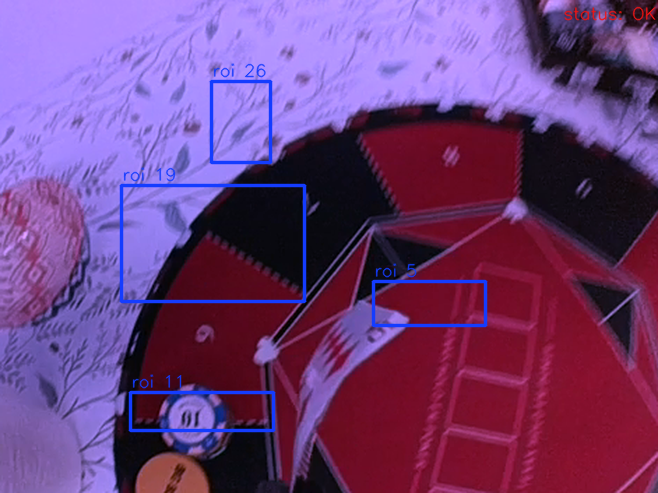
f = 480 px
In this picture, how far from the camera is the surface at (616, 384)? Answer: 27.1 cm
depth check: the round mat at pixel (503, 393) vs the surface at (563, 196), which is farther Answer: The surface at (563, 196)
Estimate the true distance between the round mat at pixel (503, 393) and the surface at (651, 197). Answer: 21.1 cm
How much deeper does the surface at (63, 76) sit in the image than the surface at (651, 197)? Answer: 10.8 cm
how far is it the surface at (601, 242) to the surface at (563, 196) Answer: 4.5 cm
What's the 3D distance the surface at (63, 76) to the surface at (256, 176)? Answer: 27.9 cm
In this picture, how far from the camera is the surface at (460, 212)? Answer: 33.3 cm
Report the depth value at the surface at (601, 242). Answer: 31.6 cm
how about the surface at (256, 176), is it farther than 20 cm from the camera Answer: Yes
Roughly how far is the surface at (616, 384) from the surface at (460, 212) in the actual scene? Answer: 16.4 cm
